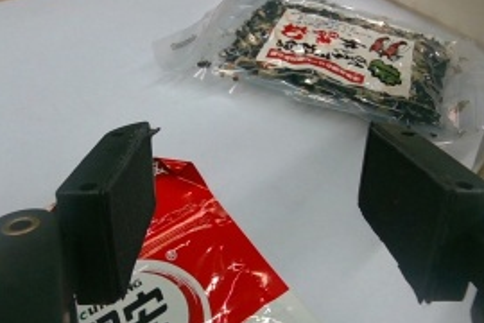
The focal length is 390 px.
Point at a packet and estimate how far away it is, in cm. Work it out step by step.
Pixel: (289, 42)
Endpoints: (201, 21), (463, 88)
Apparent size = sqrt((463 - 201)^2 + (88 - 21)^2) = 270 px
Physical size: about 23.0 cm
Depth = focal length * physical size / apparent size = 390 * 23.0 / 270 = 33.2 cm
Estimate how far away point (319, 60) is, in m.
0.305
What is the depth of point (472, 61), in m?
0.330
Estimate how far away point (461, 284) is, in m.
0.082
